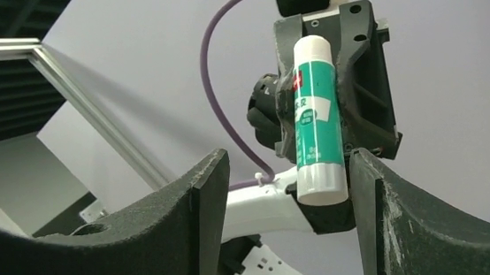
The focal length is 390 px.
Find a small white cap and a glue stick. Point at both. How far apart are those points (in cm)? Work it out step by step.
Small white cap: pixel (310, 47), depth ≈ 17.6 cm
Glue stick: pixel (321, 175), depth ≈ 14.9 cm
Difference across the image ≈ 5.5 cm
Depth difference = 17.6 - 14.9 = 2.7 cm
Distance = sqrt(difference across the image^2 + depth difference^2) = sqrt(5.5^2 + 2.7^2) = 6.1 cm
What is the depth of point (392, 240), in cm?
8.6
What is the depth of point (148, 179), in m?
0.827
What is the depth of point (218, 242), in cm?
12.1
